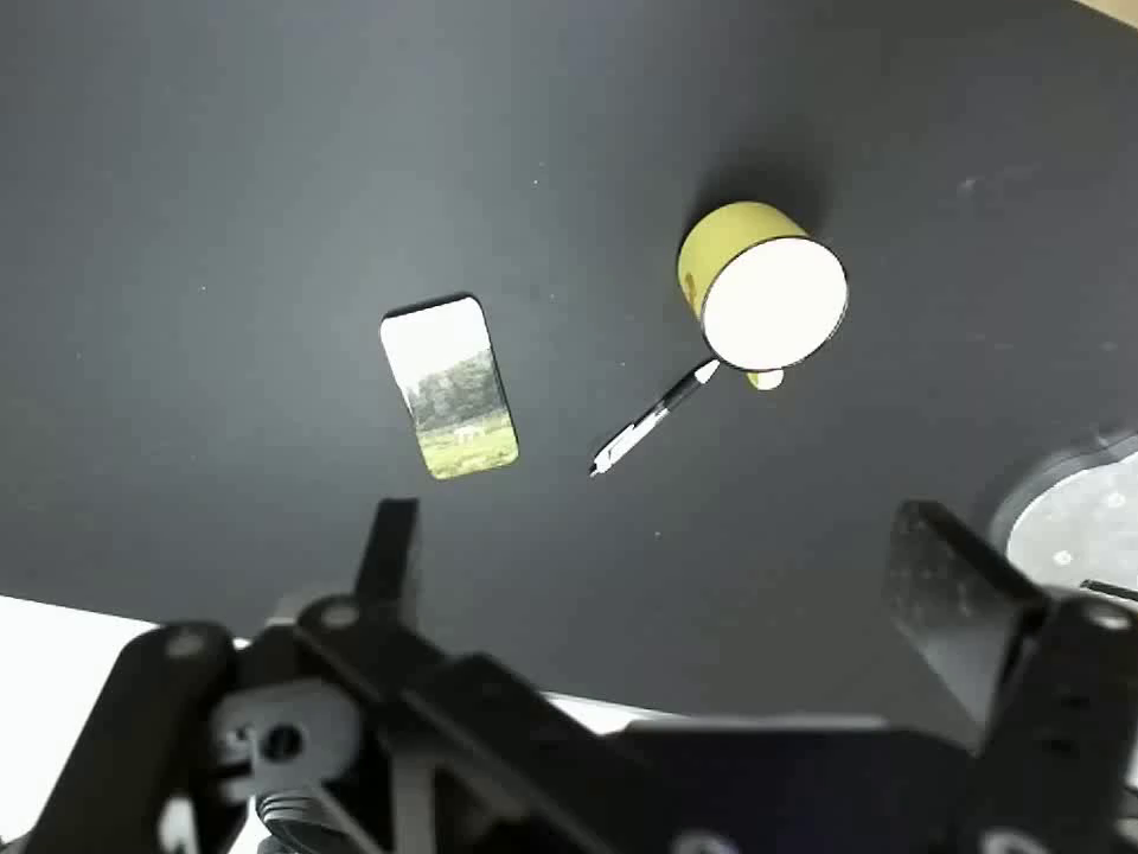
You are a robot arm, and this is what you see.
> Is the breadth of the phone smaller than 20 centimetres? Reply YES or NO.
YES.
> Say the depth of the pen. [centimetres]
68.3 centimetres.
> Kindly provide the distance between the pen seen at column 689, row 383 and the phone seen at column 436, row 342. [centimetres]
20.2 centimetres.
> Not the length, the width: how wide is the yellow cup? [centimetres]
11.8 centimetres.
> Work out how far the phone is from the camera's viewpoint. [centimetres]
64.3 centimetres.
